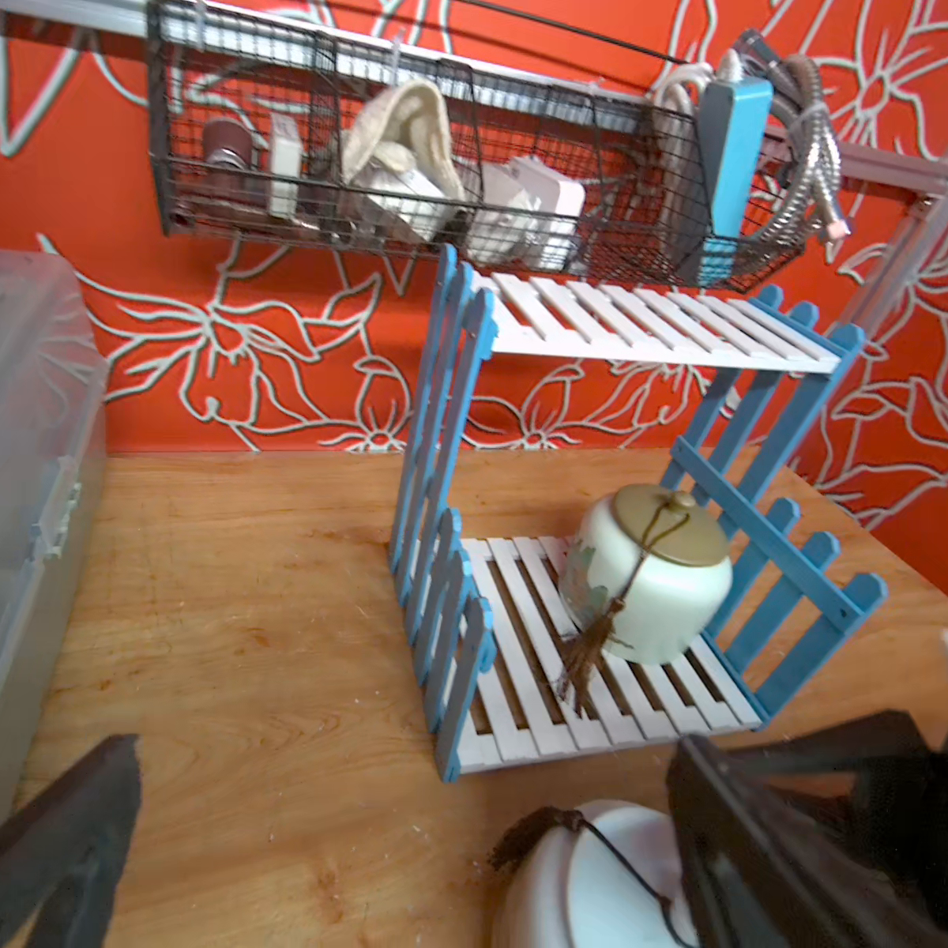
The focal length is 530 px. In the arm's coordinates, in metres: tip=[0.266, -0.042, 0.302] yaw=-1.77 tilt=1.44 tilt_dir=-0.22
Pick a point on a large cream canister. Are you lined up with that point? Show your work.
Large cream canister: at (651, 544)
Going straight down, the gripper lands: below the image
Offset right in the image ≈ 0.233 m
Offset up in the image ≈ 0.268 m
Image right, in the arm's axes = (cos(yaw), sin(yaw)) = (cos(-1.77), sin(-1.77)) = (-0.198, -0.980)
Image up, in the arm's axes = (-sin(yaw), cos(yaw)) = (0.980, -0.198)
Move = offset right * image right + offset up * image up = 0.233 * (-0.198, -0.980) + 0.268 * (0.980, -0.198) = (0.217, -0.281) m
Goal = tip + move = (0.266, -0.042) + (0.217, -0.281) = (0.483, -0.323) m
Length of the move = sqrt(0.217^2 + (-0.281)^2) = 0.355 m
Lined up (within 0.02 m)? 0.355 >= 0.02, so no
